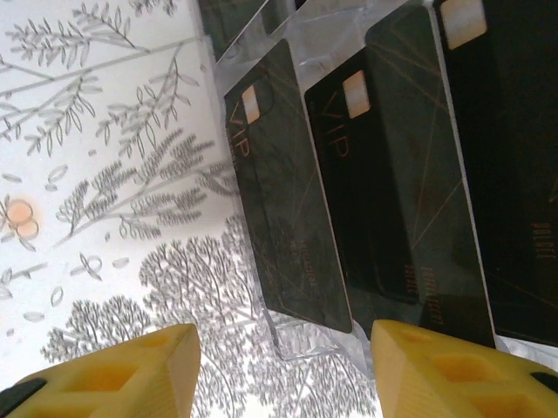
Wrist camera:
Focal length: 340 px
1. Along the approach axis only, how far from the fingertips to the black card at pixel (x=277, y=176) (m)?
~0.044 meters
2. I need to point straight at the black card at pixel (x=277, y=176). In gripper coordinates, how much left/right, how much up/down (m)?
left 0.002 meters, up 0.031 meters
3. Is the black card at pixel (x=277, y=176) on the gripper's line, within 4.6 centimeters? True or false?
true
